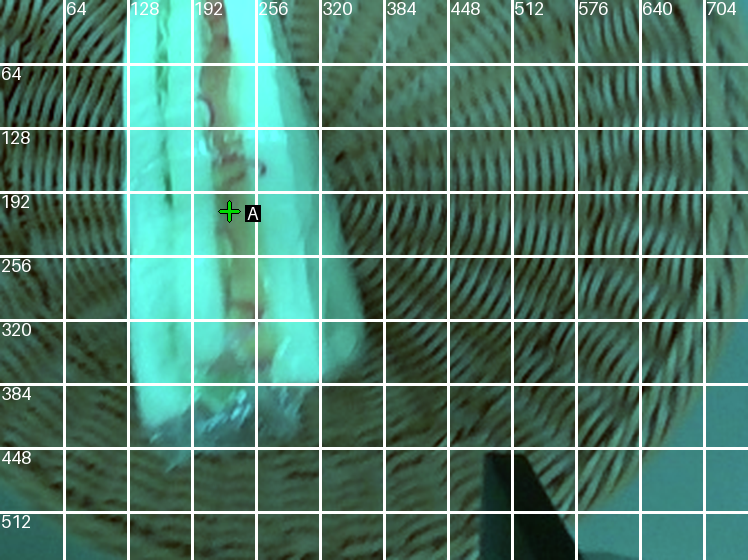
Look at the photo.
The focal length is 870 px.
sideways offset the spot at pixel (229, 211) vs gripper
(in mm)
5 mm left.
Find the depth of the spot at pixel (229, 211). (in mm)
Roughly 232 mm.
